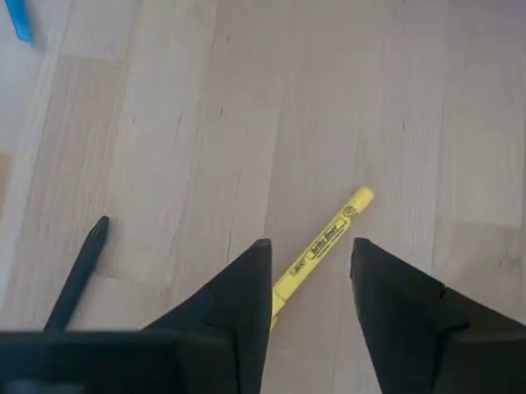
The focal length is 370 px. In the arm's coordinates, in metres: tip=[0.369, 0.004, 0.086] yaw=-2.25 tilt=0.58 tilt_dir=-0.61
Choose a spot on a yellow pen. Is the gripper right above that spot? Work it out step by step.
Yellow pen: at (319, 246)
Going straight down, the gripper lands at: (305, 274)
Gap right in the image ≈ 0.007 m
Gap up in the image ≈ 0.015 m
Image right, in the arm's axes = (cos(yaw), sin(yaw)) = (cos(-2.25), sin(-2.25)) = (-0.628, -0.778)
Image up, in the arm's axes = (-sin(yaw), cos(yaw)) = (0.778, -0.628)
Move = gap right × image right + gap up × image up = 0.007 × (-0.628, -0.778) + 0.015 × (0.778, -0.628) = (0.007, -0.015) m
Target = tip + move = (0.369, 0.004) + (0.007, -0.015) = (0.376, -0.011) m
Length of the move = √(0.007² + (-0.015)²) = 0.017 m
Lined up (within 0.02 m)? 0.017 < 0.02, so yes
